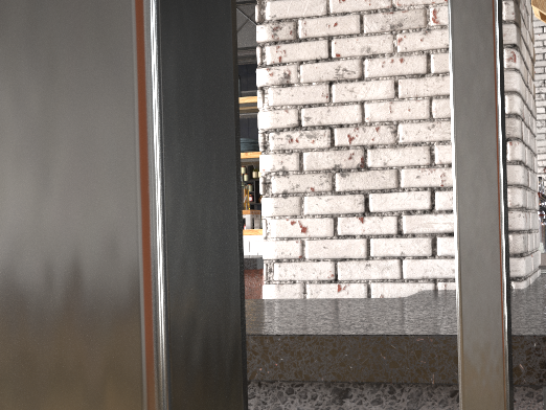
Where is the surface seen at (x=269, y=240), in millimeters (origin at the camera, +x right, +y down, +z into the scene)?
(-10, 111, 2947)

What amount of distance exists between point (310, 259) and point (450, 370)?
1333 mm

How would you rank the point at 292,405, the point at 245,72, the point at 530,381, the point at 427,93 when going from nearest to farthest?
the point at 530,381 < the point at 292,405 < the point at 427,93 < the point at 245,72

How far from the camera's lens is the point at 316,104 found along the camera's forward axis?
9.52 ft

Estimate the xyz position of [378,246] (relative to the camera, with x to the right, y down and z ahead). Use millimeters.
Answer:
(322, 126, 2817)

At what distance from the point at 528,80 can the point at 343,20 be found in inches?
27.7

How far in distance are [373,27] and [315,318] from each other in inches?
46.8

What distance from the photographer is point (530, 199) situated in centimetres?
304

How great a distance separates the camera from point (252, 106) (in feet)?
33.2

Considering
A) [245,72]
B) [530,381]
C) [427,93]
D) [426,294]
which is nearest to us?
[530,381]

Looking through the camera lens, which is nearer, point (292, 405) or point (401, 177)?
point (292, 405)

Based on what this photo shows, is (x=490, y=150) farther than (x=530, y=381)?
No

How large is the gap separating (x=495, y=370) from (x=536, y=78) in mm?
9256

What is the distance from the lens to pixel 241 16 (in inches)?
495

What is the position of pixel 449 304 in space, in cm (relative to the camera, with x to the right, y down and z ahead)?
(42, 24, 220)

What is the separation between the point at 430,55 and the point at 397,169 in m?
0.36

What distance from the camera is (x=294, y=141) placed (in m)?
2.91

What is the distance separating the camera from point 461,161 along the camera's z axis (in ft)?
2.32

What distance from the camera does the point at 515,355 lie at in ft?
5.08

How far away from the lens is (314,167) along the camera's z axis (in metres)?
2.90

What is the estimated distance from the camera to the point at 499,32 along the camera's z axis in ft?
2.32

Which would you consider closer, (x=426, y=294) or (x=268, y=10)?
(x=426, y=294)

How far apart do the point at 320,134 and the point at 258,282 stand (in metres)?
4.54
